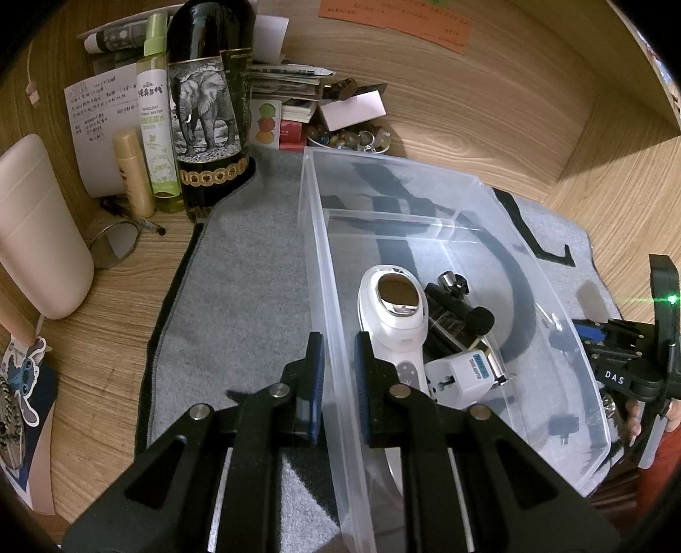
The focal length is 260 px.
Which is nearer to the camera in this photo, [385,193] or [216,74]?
[216,74]

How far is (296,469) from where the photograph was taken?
0.367 feet

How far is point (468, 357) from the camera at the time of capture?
13.1 cm

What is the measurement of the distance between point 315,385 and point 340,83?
316mm

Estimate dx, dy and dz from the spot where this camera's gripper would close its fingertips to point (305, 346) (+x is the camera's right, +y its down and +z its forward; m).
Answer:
(-0.023, 0.011, 0.034)

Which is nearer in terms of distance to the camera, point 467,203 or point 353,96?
point 467,203

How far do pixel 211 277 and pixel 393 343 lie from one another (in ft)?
0.455

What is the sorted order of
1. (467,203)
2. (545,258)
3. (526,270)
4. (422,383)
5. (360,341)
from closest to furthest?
(360,341) → (422,383) → (526,270) → (467,203) → (545,258)

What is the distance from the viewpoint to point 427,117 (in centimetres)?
33.0

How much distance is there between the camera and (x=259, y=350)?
0.156 metres

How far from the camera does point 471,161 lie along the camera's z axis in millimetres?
386

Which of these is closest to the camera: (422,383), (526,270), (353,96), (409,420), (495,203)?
(409,420)

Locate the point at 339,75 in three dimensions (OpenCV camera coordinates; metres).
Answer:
(-0.003, -0.272, 0.278)

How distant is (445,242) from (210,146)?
0.238m

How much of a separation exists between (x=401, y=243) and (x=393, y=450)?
0.180 meters

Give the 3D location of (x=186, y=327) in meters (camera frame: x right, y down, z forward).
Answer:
(-0.106, 0.035, 0.153)

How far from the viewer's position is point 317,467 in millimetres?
115

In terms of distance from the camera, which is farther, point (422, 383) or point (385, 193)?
point (385, 193)

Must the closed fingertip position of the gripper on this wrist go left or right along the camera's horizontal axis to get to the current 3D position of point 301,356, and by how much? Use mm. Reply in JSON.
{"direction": "left", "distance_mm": 25}

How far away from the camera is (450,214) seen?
0.244m

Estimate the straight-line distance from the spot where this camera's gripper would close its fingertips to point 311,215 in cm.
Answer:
6.8

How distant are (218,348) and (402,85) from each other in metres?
0.383

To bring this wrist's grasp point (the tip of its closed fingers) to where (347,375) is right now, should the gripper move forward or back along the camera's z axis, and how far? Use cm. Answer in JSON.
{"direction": "back", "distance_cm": 4.8}

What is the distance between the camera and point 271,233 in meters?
0.218

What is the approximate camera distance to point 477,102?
0.992 feet

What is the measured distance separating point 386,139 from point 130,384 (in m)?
0.366

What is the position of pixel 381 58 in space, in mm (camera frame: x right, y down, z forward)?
(53, -294, 259)
